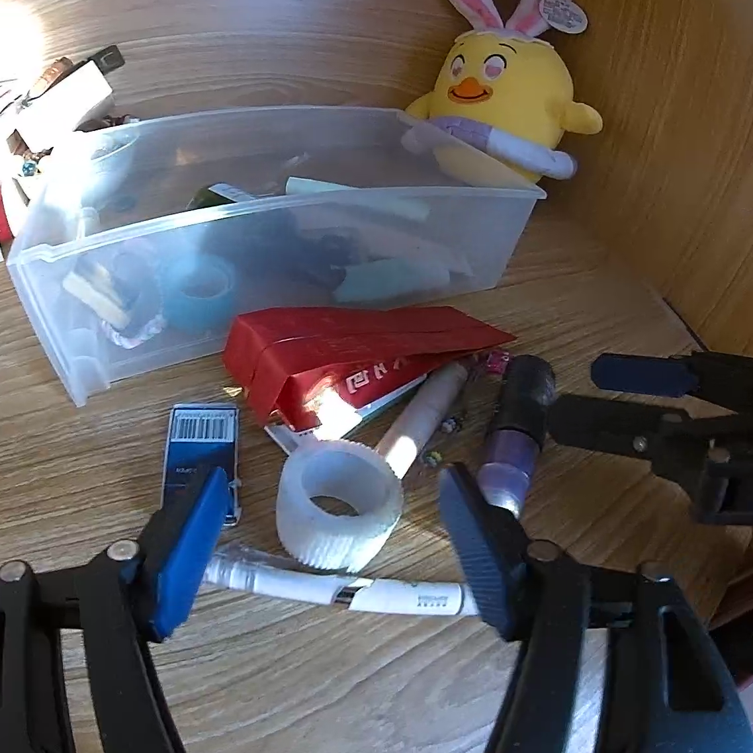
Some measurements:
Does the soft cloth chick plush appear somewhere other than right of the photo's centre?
No.
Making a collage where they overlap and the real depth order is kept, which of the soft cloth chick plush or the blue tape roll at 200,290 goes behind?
The soft cloth chick plush.
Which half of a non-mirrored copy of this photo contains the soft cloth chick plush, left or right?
Right.
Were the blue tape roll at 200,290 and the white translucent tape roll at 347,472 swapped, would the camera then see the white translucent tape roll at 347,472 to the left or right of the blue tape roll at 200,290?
Left.
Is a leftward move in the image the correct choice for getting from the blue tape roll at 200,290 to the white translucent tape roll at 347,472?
No.
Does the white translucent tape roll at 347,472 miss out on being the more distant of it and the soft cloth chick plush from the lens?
Yes.
